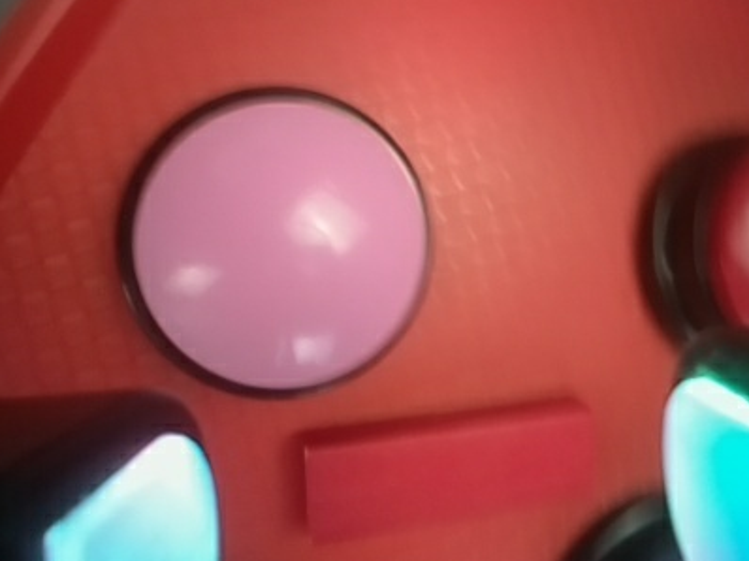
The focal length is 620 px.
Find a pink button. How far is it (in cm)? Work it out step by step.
Position in the image: (275, 240)
Edge pixels: (172, 134), (385, 347)
Span in the image = √((385 − 172)² + (347 − 134)²) = 301 px
True span ≈ 7.3 cm
Distance = focal length × true span / span in the image = 620 × 7.3 / 301 = 15.0 cm
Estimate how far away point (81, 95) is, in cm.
16.6
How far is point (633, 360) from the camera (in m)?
0.22
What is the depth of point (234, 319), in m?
0.15
